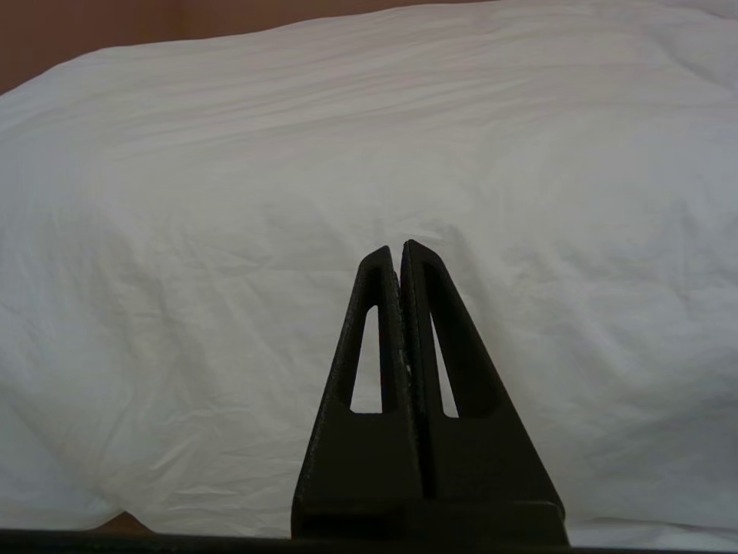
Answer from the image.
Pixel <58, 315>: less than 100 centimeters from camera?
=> Yep
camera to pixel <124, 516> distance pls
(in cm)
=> 48.9
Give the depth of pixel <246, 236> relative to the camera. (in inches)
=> 18.2
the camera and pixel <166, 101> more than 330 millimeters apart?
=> Yep
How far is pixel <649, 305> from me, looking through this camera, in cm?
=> 37.6
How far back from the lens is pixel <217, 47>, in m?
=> 1.029
